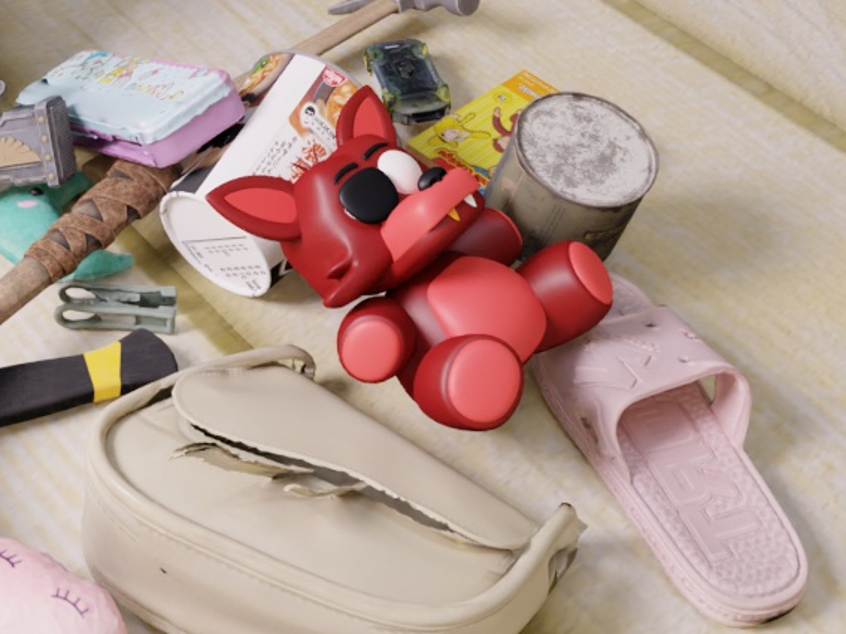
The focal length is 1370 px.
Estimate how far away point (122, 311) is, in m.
0.835
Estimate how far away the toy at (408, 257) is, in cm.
77.5
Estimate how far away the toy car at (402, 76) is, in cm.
100.7
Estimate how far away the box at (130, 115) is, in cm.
90.3
